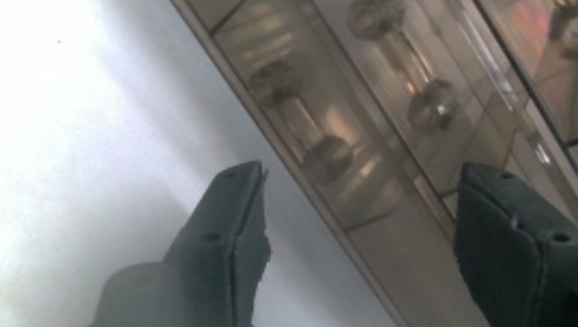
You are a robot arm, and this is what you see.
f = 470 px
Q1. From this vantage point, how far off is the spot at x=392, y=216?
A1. ~13.1 centimetres

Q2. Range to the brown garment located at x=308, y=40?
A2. not in the image

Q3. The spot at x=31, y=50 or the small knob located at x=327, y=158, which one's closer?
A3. the spot at x=31, y=50

